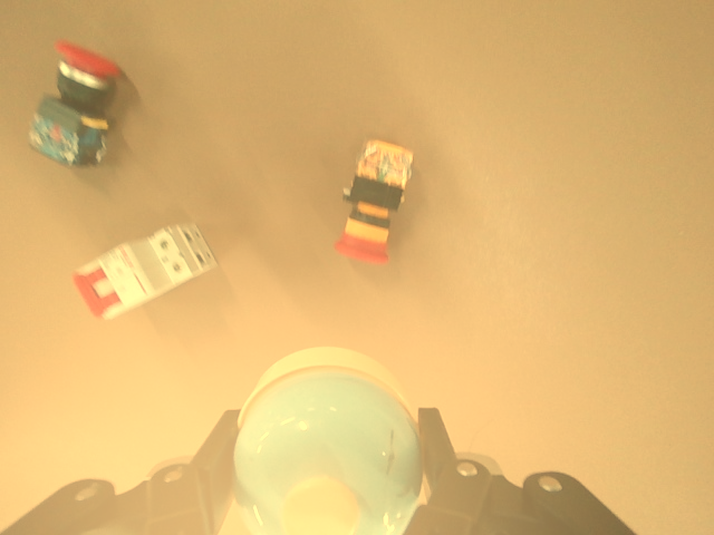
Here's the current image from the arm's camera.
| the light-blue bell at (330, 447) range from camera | 4.6 inches |
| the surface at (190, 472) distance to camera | 4.5 inches |
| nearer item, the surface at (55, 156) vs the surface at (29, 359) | the surface at (55, 156) |
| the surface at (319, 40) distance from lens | 11.3 inches |
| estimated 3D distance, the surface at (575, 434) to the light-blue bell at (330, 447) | 10.7 inches |
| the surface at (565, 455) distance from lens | 12.7 inches |
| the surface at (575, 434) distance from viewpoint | 12.5 inches |
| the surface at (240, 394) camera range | 13.9 inches |
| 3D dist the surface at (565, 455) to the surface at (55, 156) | 17.0 inches |
